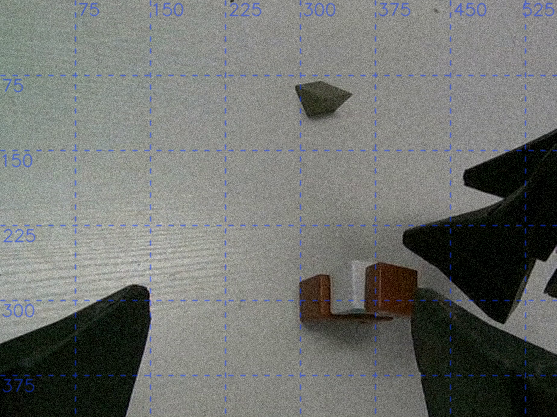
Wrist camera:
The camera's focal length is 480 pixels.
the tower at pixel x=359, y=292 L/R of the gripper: right
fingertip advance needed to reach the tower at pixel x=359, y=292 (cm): 8
